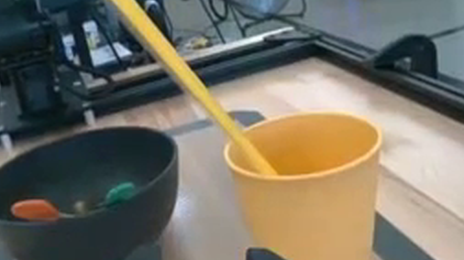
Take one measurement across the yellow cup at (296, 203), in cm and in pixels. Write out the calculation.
True span ~ 6.8 cm
Opposite edges: (239, 200), (374, 209)
Span in the image = sqrt((374 - 239)**2 + (209 - 200)**2) = 135 px
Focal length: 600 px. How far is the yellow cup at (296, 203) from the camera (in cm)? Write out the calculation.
Depth = focal length * true span / span in the image = 600 * 6.8 / 135 = 30.2 cm
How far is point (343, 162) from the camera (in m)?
0.335
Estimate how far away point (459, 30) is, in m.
3.320
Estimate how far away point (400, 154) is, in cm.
49.1
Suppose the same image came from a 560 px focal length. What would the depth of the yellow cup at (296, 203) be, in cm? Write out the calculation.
Depth = focal length * true span / span in the image = 560 * 6.8 / 135 = 28.2 cm
